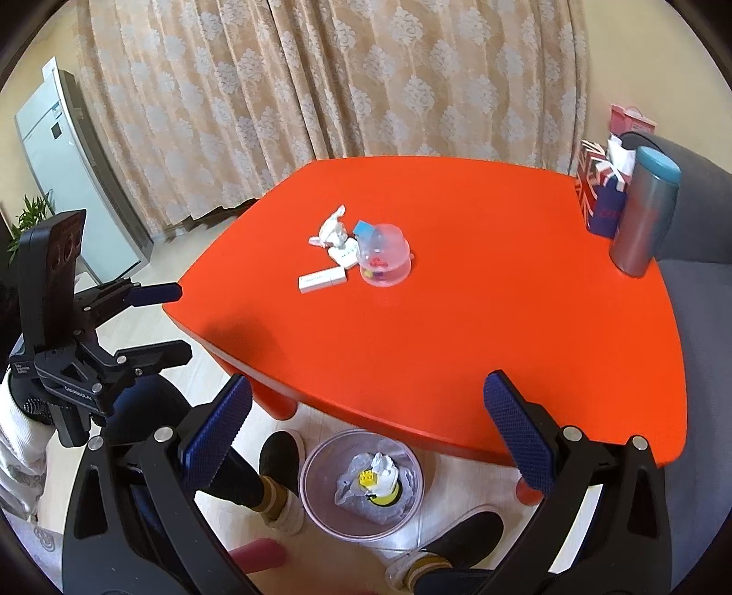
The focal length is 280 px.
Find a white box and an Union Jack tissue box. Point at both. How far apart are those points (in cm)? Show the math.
White box: pixel (320, 279), depth ≈ 32.8 cm
Union Jack tissue box: pixel (594, 192), depth ≈ 27.2 cm
Difference across the image ≈ 38.7 cm
Depth difference = 32.8 - 27.2 = 5.6 cm
Straight-line distance = √(difference across the image² + depth difference²) = √(38.7² + 5.6²) = 39.1 cm
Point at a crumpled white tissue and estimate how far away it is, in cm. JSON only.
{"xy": [332, 227], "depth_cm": 34.8}
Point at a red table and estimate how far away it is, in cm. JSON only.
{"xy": [503, 296], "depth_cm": 26.8}
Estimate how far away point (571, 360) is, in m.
0.202
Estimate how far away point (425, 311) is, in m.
0.277
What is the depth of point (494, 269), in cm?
29.7
